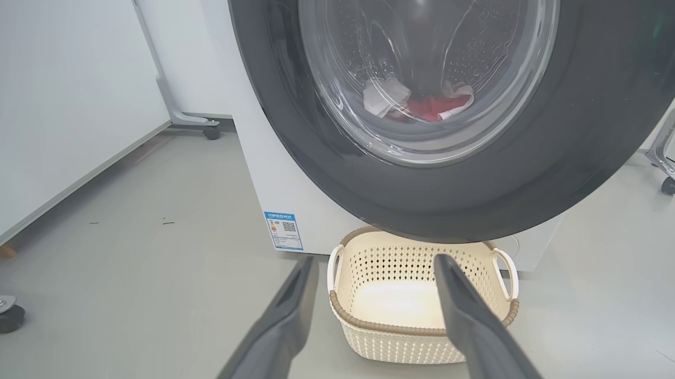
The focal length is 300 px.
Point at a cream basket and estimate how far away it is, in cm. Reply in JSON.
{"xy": [383, 294], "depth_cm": 57.2}
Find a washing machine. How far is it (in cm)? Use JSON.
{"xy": [440, 116], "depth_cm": 44.0}
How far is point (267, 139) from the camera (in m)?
0.48
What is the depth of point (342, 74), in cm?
42.8
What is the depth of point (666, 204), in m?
0.81
